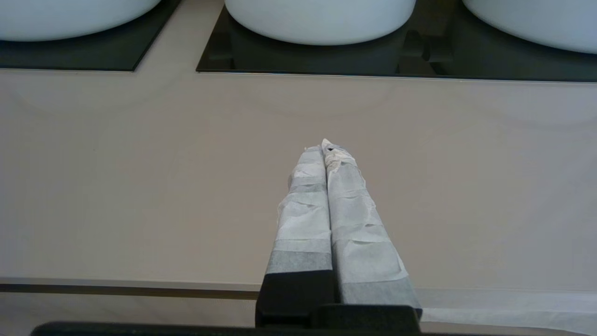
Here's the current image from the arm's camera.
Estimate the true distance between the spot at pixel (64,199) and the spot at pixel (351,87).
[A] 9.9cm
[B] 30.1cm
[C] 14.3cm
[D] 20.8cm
[B]
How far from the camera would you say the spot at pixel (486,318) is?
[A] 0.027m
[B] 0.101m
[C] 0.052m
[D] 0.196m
[D]
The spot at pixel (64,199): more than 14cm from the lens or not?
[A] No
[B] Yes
[B]
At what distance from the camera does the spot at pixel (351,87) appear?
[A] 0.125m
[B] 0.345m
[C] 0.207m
[B]
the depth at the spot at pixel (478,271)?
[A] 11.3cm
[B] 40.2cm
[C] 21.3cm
[C]
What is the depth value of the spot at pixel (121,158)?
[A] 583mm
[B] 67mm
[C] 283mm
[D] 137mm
[C]
